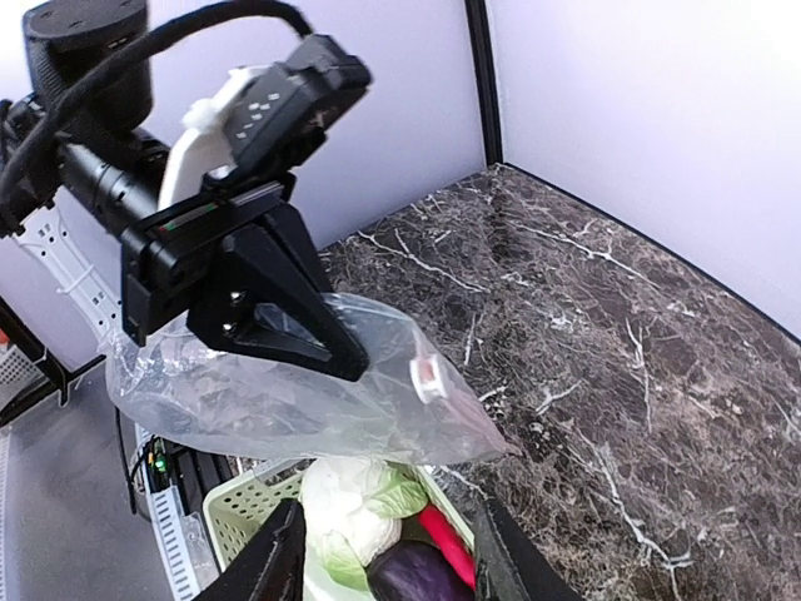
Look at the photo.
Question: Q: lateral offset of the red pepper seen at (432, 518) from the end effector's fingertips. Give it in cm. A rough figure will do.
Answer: 4 cm to the right.

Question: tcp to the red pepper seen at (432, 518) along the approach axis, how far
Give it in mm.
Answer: 164 mm.

